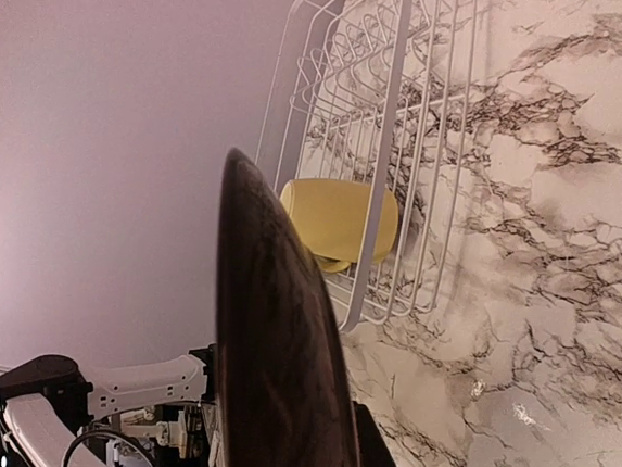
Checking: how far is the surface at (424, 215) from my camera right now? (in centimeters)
The surface at (424, 215) sits about 36 cm away.
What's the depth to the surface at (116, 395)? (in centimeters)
It's about 41 cm away.
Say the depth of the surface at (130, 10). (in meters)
0.55 m from the camera.
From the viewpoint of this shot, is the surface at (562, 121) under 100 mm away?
nope
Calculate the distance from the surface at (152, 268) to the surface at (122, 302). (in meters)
Straight line: 0.10 m.
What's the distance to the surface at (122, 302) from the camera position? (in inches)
Estimated at 27 in.
